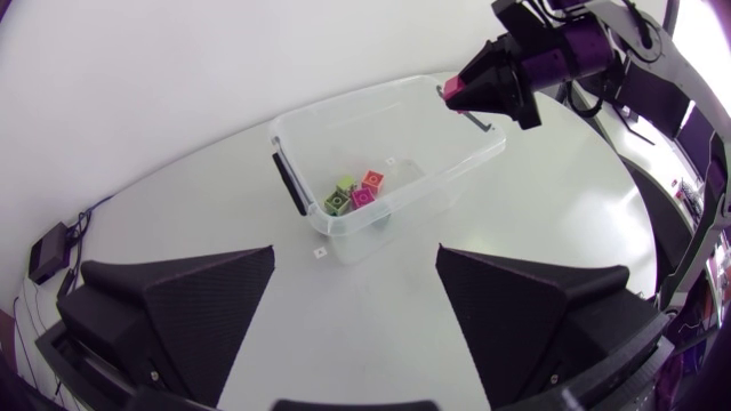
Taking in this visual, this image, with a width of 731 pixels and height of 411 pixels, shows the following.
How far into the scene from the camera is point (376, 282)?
14.44 inches

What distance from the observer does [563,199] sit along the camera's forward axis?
456 millimetres

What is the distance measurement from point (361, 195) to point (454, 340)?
0.277 meters

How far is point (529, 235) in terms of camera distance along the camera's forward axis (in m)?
0.406

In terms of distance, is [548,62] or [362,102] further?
[362,102]

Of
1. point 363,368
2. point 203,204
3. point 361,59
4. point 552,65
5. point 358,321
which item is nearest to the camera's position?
point 552,65

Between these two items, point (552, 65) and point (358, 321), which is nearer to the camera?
point (552, 65)

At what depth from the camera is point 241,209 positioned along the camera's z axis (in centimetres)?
44.8

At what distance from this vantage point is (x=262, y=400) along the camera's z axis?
24.9 cm

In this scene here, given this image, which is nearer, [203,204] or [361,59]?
[203,204]

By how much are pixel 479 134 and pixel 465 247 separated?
187 mm

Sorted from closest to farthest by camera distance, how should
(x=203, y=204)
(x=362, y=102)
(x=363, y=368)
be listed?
(x=363, y=368)
(x=362, y=102)
(x=203, y=204)

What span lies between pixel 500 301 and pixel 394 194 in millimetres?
192

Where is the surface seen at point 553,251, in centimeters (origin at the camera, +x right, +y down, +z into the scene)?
(38.3, 12.6, 38.0)

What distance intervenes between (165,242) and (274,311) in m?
0.269

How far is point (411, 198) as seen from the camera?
0.848 feet

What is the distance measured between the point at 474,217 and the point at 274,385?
42.8 centimetres

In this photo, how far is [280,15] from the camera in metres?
0.446

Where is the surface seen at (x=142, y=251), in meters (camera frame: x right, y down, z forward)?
(-0.428, 0.132, 0.379)

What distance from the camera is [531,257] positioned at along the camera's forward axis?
377mm

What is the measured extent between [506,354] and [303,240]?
38.3 centimetres

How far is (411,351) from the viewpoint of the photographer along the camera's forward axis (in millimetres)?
301

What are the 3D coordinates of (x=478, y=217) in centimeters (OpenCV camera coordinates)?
(22.5, 5.7, 43.4)
